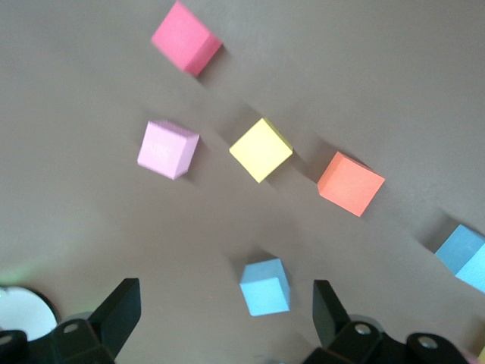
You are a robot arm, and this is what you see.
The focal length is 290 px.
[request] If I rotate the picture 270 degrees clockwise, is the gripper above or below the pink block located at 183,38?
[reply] above
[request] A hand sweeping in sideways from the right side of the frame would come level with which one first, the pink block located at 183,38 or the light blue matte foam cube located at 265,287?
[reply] the light blue matte foam cube
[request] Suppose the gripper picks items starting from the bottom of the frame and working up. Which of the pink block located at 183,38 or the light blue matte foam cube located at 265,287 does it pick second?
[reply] the pink block
